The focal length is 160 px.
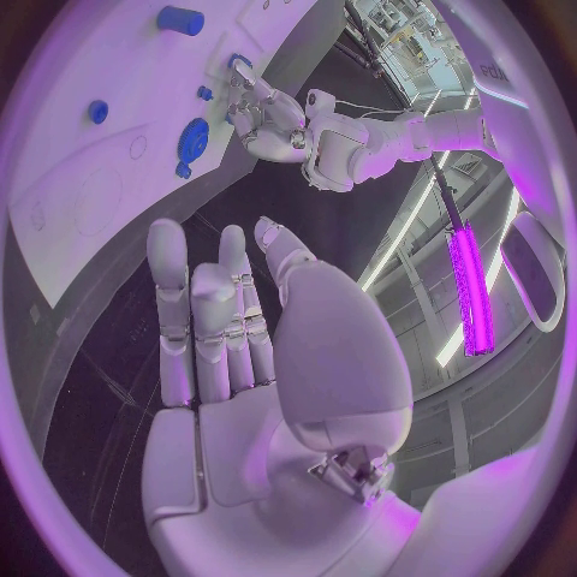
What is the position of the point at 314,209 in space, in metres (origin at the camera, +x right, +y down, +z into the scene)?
(0.232, -0.458, 1.116)

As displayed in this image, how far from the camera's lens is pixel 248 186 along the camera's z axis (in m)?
0.973

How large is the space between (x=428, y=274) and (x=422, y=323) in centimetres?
64.1

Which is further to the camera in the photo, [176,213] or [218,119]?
[176,213]

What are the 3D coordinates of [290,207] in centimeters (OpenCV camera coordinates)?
(5.6, -45.9, 109.4)

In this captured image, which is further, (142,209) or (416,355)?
(416,355)

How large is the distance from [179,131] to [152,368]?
2.511 feet

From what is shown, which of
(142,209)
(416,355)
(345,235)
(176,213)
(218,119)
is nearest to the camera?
(142,209)

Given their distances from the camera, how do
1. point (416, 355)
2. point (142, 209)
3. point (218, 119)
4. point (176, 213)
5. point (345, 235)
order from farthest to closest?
point (416, 355)
point (345, 235)
point (176, 213)
point (218, 119)
point (142, 209)

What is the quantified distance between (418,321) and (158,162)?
3.095 metres

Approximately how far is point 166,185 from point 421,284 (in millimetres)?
2749

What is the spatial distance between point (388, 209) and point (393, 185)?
0.569ft

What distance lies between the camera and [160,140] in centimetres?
13.3

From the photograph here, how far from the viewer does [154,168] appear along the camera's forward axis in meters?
0.154

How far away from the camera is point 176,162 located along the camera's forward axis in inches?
7.50

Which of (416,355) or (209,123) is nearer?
(209,123)

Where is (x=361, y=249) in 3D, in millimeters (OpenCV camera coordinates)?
(686, -271, 1302)

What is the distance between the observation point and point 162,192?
0.205 meters

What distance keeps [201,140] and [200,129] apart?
1.4 centimetres

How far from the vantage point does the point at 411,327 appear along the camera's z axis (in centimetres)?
214.2

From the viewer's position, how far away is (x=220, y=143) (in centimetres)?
28.5

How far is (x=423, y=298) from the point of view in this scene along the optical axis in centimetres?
178.5

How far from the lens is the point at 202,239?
29.75 inches
